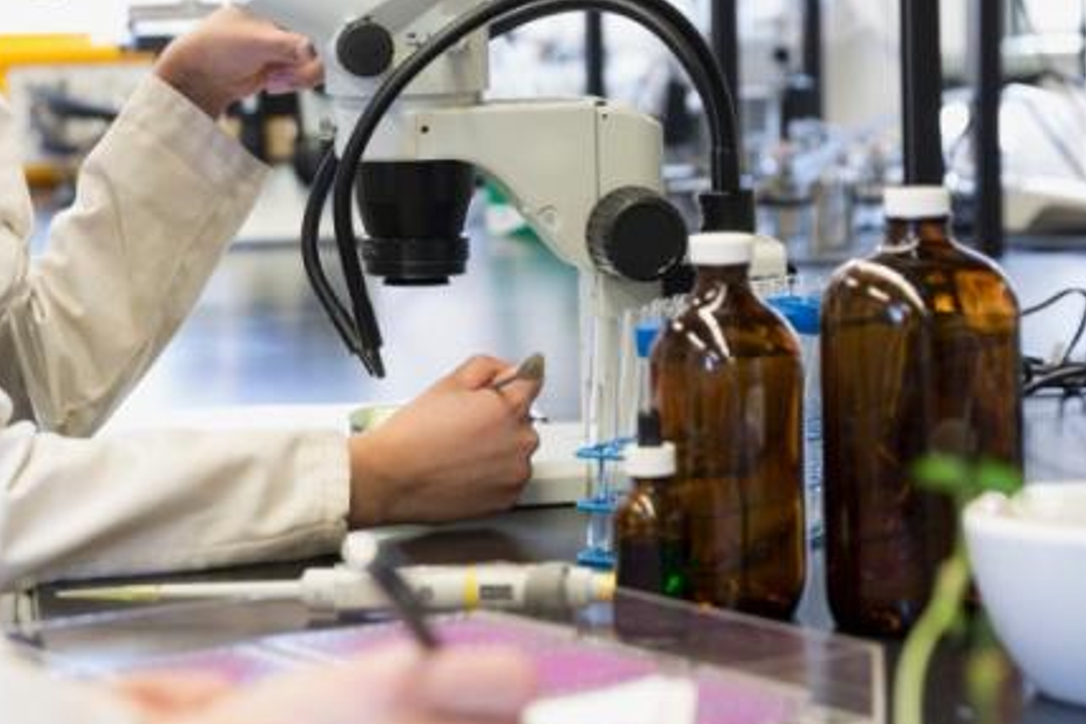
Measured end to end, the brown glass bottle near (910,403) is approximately 0.22 meters.
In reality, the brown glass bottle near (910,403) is 0.10 meters wide.
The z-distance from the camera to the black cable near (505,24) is 2.28 meters.
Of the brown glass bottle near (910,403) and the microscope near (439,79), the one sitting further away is the microscope.
